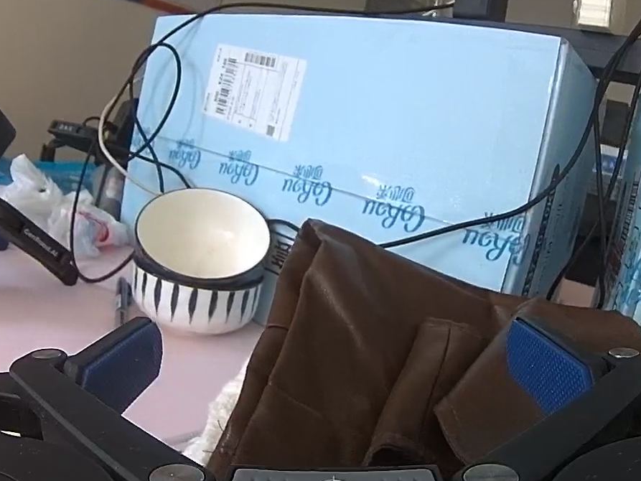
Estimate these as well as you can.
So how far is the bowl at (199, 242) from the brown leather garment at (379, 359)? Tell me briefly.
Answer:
~25.2 centimeters
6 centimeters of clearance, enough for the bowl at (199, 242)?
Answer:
no
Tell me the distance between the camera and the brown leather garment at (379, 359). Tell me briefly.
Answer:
21.2 centimeters or so.
